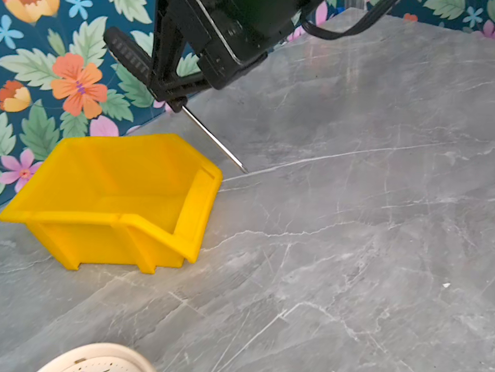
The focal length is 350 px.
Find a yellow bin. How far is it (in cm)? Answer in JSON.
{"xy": [114, 201], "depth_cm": 45.0}
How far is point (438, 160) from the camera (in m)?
0.427
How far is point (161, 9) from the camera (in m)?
0.227
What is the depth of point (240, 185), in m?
0.444
